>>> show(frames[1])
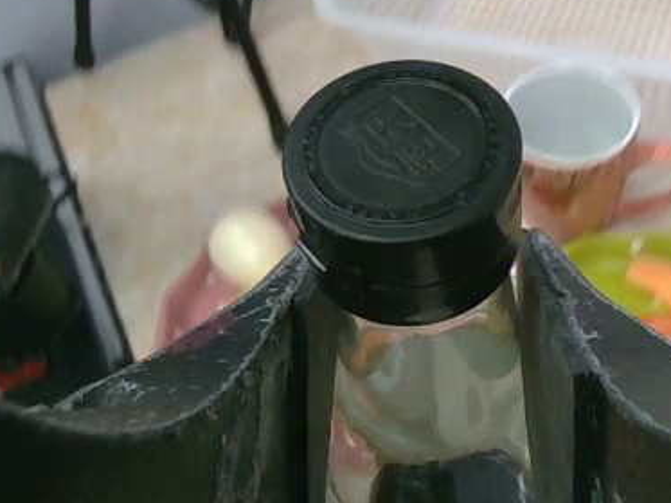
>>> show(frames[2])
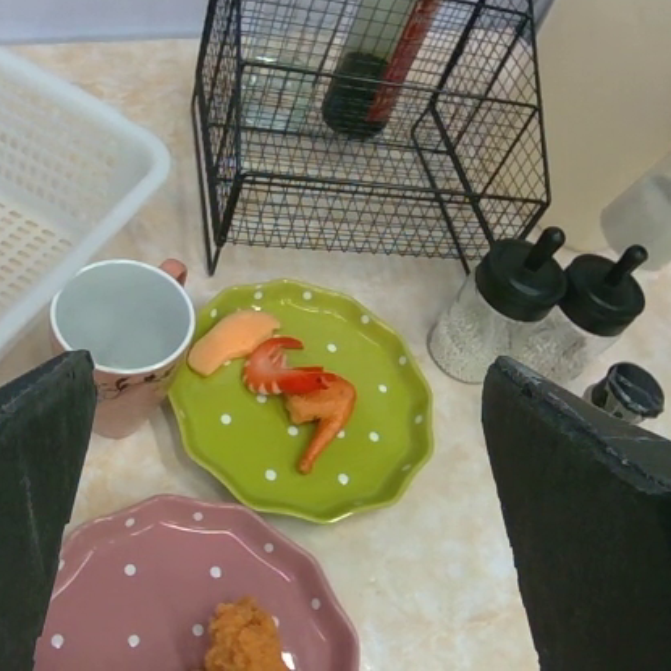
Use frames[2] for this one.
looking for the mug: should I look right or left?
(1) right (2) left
2
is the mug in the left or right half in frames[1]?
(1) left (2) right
2
